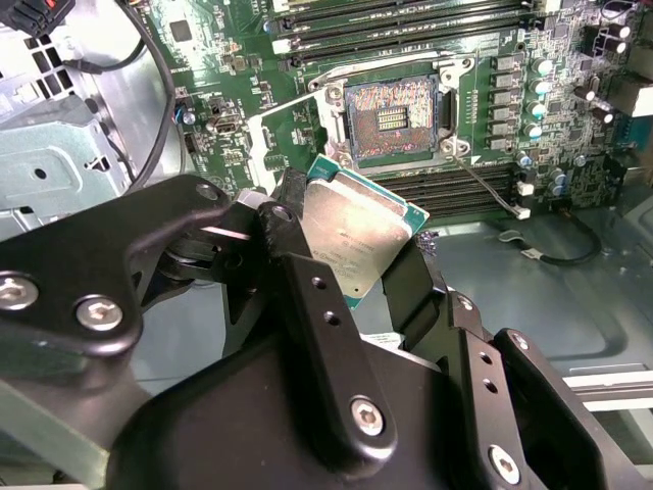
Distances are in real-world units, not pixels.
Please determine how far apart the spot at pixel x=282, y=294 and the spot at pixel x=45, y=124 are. They're about 0.177 m apart.
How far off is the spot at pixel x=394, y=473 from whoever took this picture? Around 0.064 m.
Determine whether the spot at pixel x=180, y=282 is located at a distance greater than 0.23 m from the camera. No.
